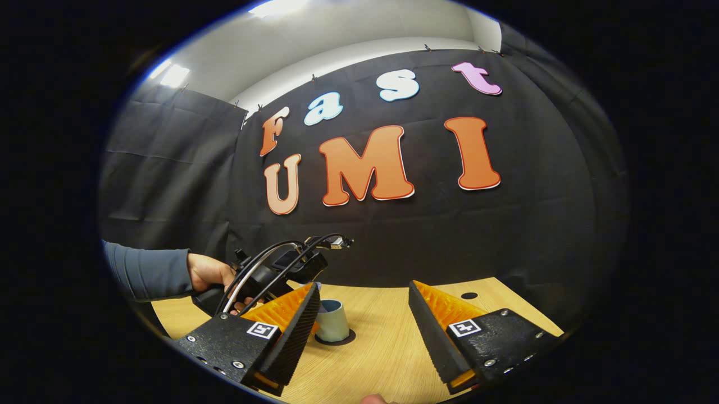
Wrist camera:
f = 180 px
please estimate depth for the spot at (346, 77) About 69.4 cm
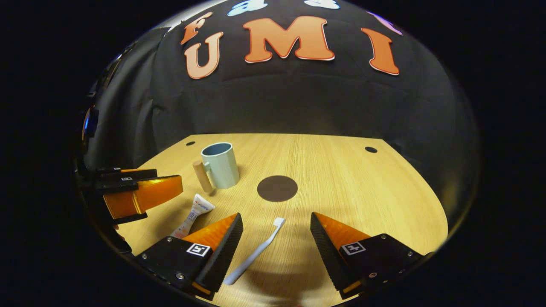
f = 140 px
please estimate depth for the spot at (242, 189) About 27.3 cm
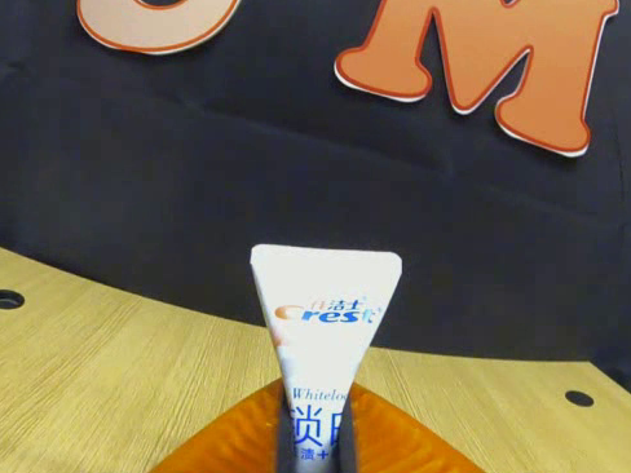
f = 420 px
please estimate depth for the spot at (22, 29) About 43.0 cm
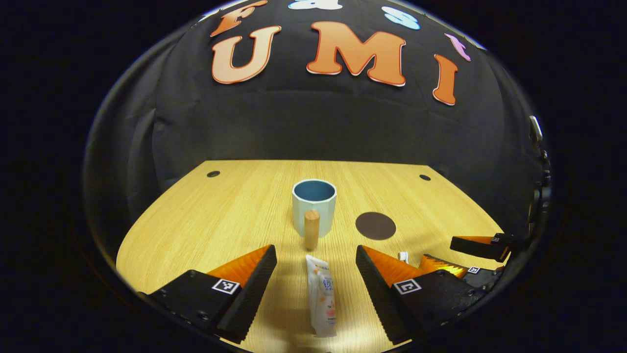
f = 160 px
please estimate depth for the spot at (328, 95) About 48.8 cm
